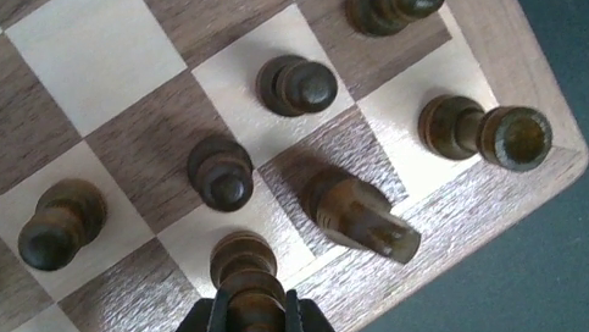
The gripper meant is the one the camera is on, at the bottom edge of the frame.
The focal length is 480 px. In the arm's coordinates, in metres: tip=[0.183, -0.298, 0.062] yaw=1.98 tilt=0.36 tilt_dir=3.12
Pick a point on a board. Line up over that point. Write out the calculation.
Board: at (77, 20)
Spot straight below the gripper: (257, 323)
Offset right in the image ≈ -0.039 m
Offset up in the image ≈ 0.063 m
Image right, in the arm's axes = (cos(yaw), sin(yaw)) = (cos(1.98), sin(1.98)) = (-0.398, 0.917)
Image up, in the arm's axes = (-sin(yaw), cos(yaw)) = (-0.917, -0.398)
Move = offset right · image right + offset up · image up = -0.039 · (-0.398, 0.917) + 0.063 · (-0.917, -0.398) = (-0.042, -0.061) m
New position = tip + move = (0.183, -0.298) + (-0.042, -0.061) = (0.141, -0.359) m
Length of the move = √((-0.042)² + (-0.061)²) = 0.074 m
Already lined up (within 0.02 m)? 0.074 ≥ 0.02, so no
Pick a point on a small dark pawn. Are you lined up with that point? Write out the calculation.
Small dark pawn: at (387, 3)
Spot straight below the gripper: (257, 323)
Offset right in the image ≈ 0.027 m
Offset up in the image ≈ 0.065 m
Image right, in the arm's axes = (cos(yaw), sin(yaw)) = (cos(1.98), sin(1.98)) = (-0.398, 0.917)
Image up, in the arm's axes = (-sin(yaw), cos(yaw)) = (-0.917, -0.398)
Move = offset right · image right + offset up · image up = 0.027 · (-0.398, 0.917) + 0.065 · (-0.917, -0.398) = (-0.070, -0.001) m
New position = tip + move = (0.183, -0.298) + (-0.070, -0.001) = (0.113, -0.299) m
Length of the move = √((-0.070)² + (-0.001)²) = 0.070 m
Lined up (within 0.02 m)? 0.070 ≥ 0.02, so no
